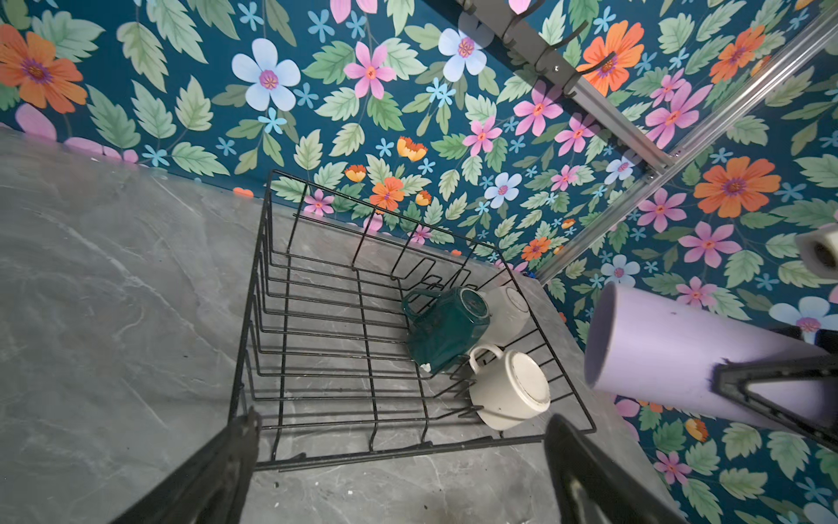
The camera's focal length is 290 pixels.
The separation between the fingertips and the dark-green mug near column 449, row 326 measures 0.301 meters.
The lateral offset of the white mug near column 510, row 390 from the gripper fingertips is 0.147 meters right.
The camera's distance to the white mug near column 510, row 390 comes out to 0.387 meters.
